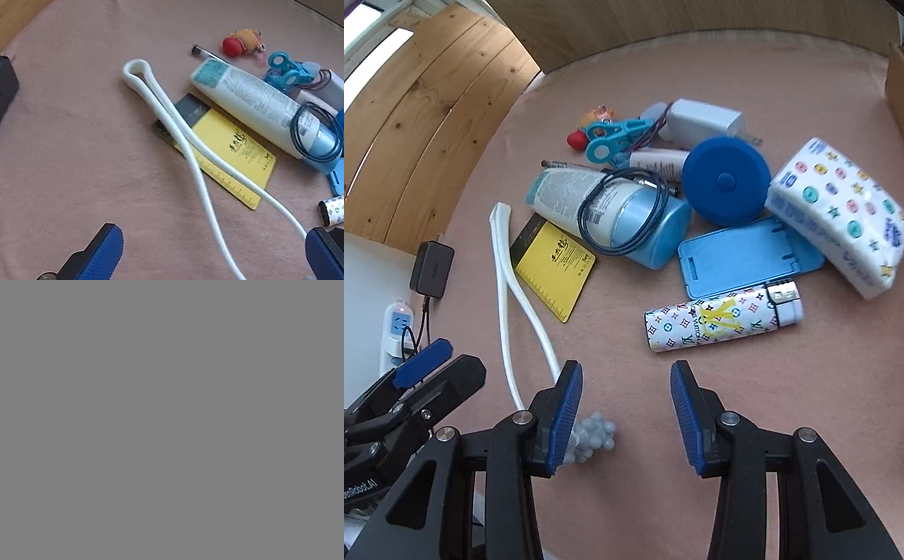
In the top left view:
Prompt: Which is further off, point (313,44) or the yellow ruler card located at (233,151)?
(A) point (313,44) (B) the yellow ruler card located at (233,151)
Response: (A)

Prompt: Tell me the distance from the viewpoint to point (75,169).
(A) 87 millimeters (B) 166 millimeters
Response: (B)

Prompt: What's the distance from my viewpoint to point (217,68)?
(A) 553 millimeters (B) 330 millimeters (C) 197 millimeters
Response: (C)

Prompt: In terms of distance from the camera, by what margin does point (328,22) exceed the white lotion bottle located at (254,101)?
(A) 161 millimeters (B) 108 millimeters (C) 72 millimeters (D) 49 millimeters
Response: (A)

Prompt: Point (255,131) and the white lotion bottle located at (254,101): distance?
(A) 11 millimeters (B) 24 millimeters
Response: (B)

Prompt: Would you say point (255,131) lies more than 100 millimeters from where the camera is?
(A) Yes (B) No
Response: (A)

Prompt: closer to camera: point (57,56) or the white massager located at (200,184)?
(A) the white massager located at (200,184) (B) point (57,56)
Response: (A)

